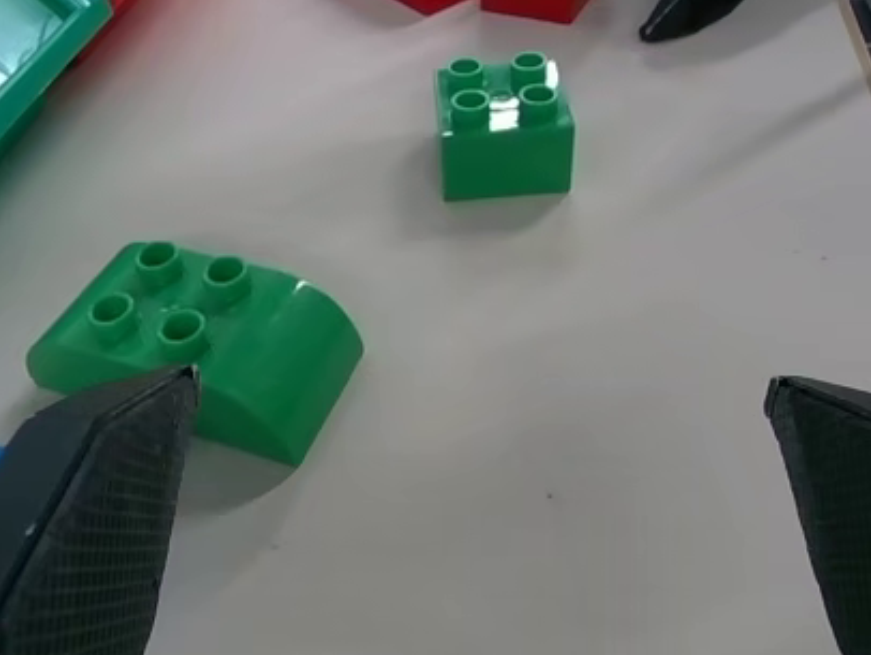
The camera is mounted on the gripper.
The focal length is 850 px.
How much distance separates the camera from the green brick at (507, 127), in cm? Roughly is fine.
around 19 cm

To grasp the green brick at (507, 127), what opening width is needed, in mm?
around 31 mm

